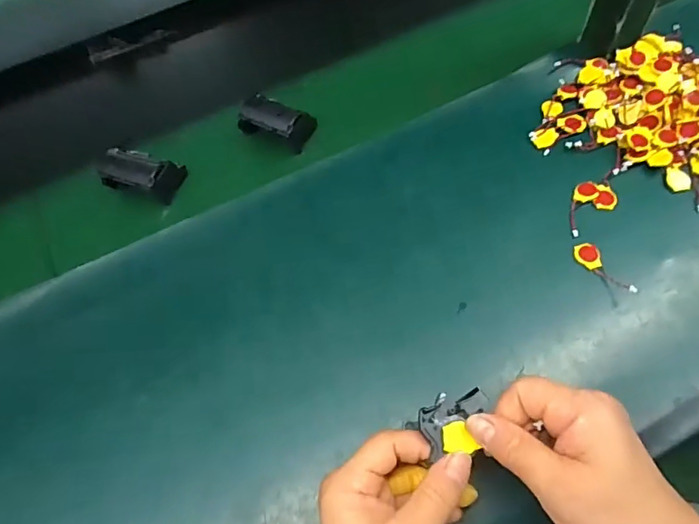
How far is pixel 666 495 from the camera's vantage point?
25.0 cm

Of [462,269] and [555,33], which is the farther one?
[555,33]

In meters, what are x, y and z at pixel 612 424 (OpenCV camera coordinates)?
(0.139, 0.086, 0.254)

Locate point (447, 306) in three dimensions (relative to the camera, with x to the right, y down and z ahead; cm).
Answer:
(8.2, 3.7, 39.8)

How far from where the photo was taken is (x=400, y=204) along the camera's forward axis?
450mm

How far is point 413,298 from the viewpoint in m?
0.405

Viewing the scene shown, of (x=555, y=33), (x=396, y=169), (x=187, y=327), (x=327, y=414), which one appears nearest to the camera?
(x=327, y=414)

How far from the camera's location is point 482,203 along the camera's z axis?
445mm

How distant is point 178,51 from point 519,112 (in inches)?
19.14

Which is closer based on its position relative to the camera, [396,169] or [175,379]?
[175,379]

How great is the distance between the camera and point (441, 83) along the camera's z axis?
58.8 centimetres

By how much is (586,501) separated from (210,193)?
439 millimetres

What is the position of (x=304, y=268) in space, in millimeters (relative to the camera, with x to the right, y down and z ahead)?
(-40, 6, 429)

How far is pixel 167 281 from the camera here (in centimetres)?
41.9

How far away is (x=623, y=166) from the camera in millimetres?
445

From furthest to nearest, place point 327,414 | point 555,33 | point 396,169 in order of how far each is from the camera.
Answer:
point 555,33 → point 396,169 → point 327,414

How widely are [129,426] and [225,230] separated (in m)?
0.180

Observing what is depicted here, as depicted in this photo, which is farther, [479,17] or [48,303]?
[479,17]

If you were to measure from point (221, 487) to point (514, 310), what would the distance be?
0.882 ft

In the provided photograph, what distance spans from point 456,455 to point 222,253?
256 mm

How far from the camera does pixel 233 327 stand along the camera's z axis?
408 millimetres

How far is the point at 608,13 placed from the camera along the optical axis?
473mm

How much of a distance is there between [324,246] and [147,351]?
176 mm
